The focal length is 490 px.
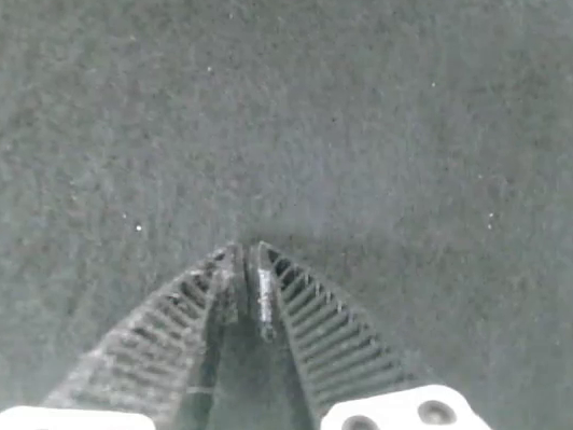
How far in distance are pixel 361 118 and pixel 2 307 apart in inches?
4.06

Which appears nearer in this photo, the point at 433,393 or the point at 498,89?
the point at 433,393

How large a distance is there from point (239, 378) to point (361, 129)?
7.4 centimetres

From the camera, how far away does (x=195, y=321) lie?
0.345ft

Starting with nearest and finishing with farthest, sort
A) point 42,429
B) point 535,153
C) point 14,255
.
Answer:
1. point 42,429
2. point 14,255
3. point 535,153

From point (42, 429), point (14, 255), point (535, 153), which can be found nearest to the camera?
point (42, 429)

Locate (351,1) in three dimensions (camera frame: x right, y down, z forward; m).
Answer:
(0.018, -0.058, 0.132)

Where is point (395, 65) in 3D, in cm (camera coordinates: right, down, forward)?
(3.0, -4.1, 13.4)

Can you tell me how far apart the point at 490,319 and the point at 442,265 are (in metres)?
0.021

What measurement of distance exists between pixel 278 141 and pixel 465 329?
75 millimetres

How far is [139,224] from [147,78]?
38 millimetres

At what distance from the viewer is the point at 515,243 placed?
0.462 ft

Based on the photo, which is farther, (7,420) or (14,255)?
(14,255)

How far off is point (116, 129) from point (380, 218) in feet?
0.240

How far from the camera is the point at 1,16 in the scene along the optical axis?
0.118 metres

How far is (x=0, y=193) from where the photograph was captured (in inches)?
4.70

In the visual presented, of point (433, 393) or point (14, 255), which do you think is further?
point (14, 255)

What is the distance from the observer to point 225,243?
5.04 inches

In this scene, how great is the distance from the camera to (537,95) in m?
0.141

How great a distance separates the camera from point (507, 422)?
14.6cm

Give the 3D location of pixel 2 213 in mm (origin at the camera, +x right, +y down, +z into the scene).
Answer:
(-69, 0, 120)

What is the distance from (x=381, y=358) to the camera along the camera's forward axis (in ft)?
0.316

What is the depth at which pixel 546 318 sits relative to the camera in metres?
0.143
